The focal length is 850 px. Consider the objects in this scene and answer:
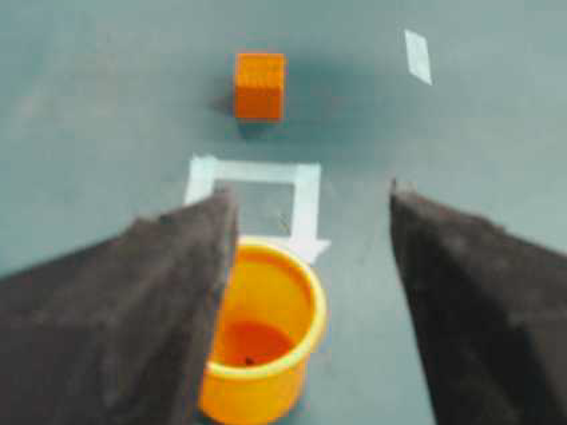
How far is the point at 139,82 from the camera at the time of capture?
46.7cm

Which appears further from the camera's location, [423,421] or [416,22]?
[416,22]

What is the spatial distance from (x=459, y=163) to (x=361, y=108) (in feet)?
0.203

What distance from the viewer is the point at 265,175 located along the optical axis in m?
0.427

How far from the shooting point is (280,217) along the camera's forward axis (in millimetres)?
410

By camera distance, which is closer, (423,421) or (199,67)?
(423,421)

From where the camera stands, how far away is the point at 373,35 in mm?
497

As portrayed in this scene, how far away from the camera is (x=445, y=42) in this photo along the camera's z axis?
1.621 ft

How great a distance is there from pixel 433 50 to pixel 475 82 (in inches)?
1.30

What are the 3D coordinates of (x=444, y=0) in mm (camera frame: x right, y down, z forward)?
(99, -131, 518)

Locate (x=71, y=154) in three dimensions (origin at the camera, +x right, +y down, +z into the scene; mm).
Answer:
(-107, -30, 432)

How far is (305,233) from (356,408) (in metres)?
0.093

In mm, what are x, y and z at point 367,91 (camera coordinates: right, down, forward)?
(46, -67, 468)

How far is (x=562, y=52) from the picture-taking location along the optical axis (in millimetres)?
491

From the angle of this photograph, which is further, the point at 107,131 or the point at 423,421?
the point at 107,131

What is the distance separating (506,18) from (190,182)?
0.226 metres

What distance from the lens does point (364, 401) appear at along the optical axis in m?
0.346

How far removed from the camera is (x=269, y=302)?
0.349 m

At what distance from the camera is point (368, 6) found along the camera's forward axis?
0.514 meters

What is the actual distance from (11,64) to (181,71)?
0.095 meters

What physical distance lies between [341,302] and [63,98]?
0.635ft
